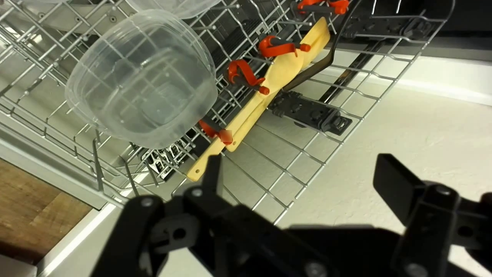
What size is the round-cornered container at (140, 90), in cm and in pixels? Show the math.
Real size ≈ 16.6 cm
Edges: (99, 129), (195, 33)
Size in the image = √((195 - 99)² + (129 - 33)²) = 136 px
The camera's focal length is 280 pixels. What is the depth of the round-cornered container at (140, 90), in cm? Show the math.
Depth = focal length × real size / size in the image = 280 × 16.6 / 136 = 34.2 cm
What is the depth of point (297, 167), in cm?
58.2
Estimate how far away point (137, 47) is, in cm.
32.5
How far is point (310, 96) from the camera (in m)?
0.54
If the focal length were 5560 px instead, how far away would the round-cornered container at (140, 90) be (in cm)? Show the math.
Depth = focal length × real size / size in the image = 5560 × 16.6 / 136 = 678.6 cm
